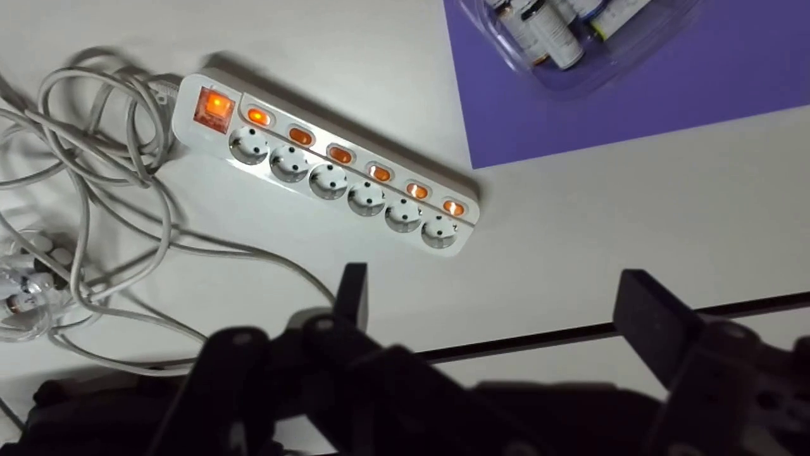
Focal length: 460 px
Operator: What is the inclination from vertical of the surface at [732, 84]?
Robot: 89°
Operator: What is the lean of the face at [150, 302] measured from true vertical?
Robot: 90°
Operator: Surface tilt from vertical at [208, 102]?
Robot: 84°
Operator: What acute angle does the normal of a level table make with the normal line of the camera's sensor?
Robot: 27°
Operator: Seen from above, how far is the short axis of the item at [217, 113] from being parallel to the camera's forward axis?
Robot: 25°
